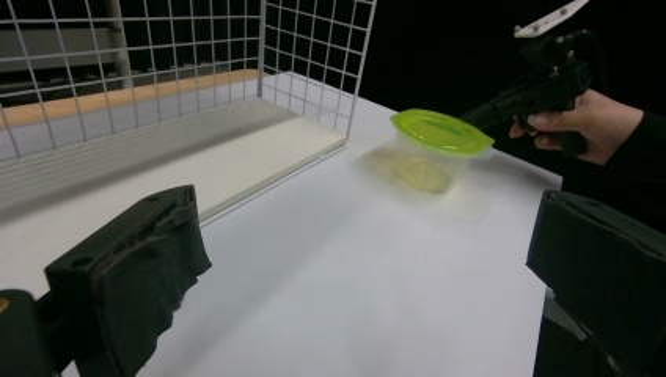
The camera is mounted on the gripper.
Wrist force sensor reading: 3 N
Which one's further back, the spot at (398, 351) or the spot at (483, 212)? the spot at (483, 212)
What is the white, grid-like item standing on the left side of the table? A wire rack
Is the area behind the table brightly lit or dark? Mostly dark
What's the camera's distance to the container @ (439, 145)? about 13.7 in
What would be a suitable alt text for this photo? A hand-held gripper reaches a clear tub with a green lid on a white table, beside a wire rack.
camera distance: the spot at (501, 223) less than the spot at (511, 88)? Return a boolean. true
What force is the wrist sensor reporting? 3 N
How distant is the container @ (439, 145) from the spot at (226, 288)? about 9.5 in
